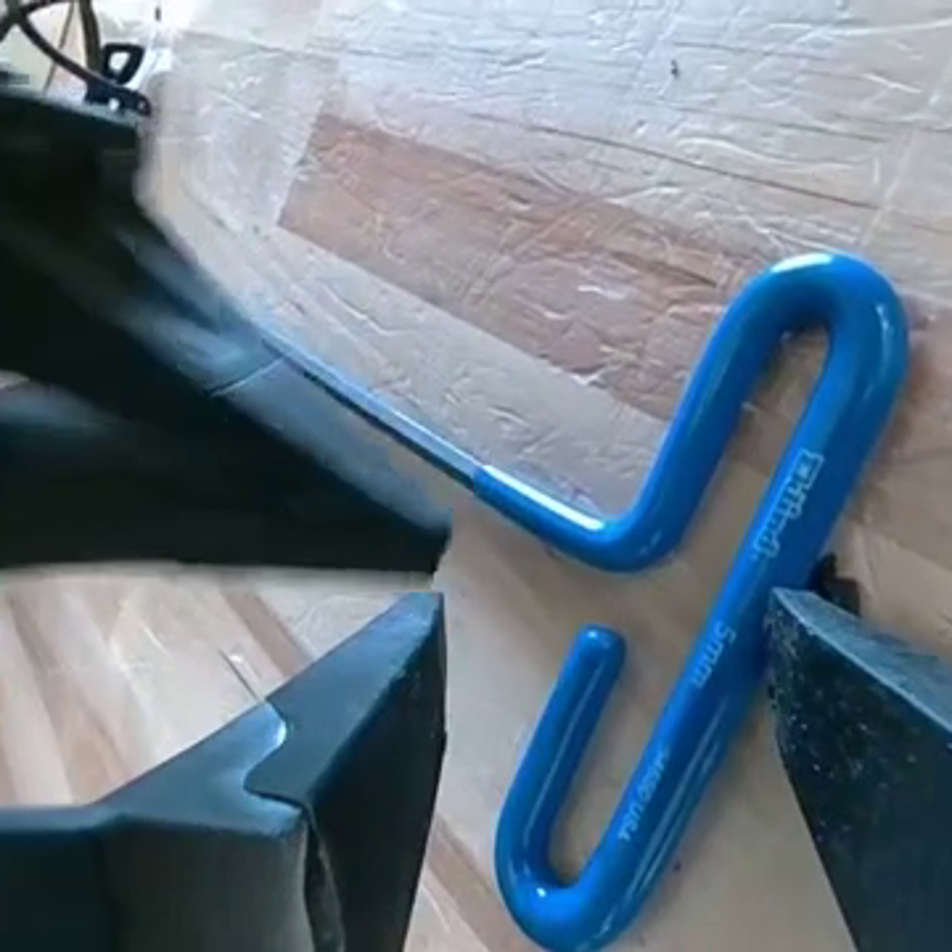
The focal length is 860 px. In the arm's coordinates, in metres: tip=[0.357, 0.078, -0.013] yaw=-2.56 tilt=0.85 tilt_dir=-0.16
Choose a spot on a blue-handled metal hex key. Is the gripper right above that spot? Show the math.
Blue-handled metal hex key: pixel (741, 606)
Going straight down, the gripper lands at: (676, 626)
Gap right in the image ≈ 0.012 m
Gap up in the image ≈ 0.002 m
Image right, in the arm's axes = (cos(yaw), sin(yaw)) = (cos(-2.56), sin(-2.56)) = (-0.836, -0.549)
Image up, in the arm's axes = (-sin(yaw), cos(yaw)) = (0.549, -0.836)
Move = gap right × image right + gap up × image up = 0.012 × (-0.836, -0.549) + 0.002 × (0.549, -0.836) = (-0.009, -0.008) m
Goal = tip + move = (0.357, 0.078) + (-0.009, -0.008) = (0.348, 0.070) m
Distance to move = √((-0.009)² + (-0.008)²) = 0.012 m
Lined up (within 0.02 m)? 0.012 < 0.02, so yes
